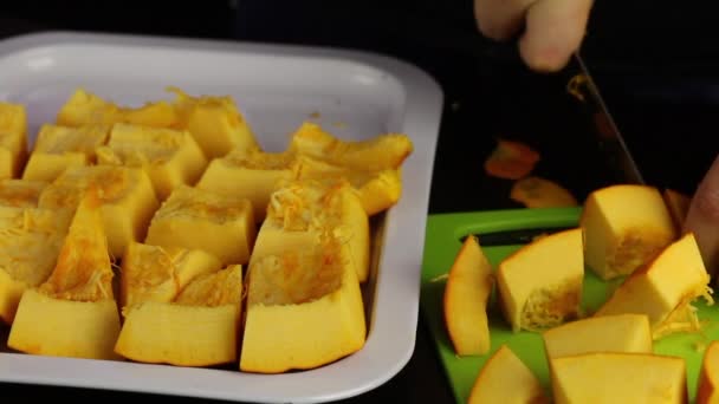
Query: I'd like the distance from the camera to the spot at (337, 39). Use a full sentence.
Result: From the viewpoint of this photo, the spot at (337, 39) is 96.6 centimeters away.
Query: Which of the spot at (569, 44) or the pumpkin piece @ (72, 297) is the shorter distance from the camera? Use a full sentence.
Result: Out of the spot at (569, 44) and the pumpkin piece @ (72, 297), closest to the camera is the pumpkin piece @ (72, 297).
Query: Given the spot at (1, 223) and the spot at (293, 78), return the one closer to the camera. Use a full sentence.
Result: The spot at (1, 223) and the spot at (293, 78) differ in depth, and the closer of them is the spot at (1, 223).
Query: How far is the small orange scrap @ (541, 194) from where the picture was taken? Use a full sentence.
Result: The distance between the camera and the small orange scrap @ (541, 194) comes out to 81.6 centimeters.
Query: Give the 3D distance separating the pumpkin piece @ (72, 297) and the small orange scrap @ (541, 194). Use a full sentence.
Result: The estimated distance from the small orange scrap @ (541, 194) to the pumpkin piece @ (72, 297) is 24.9 centimeters.
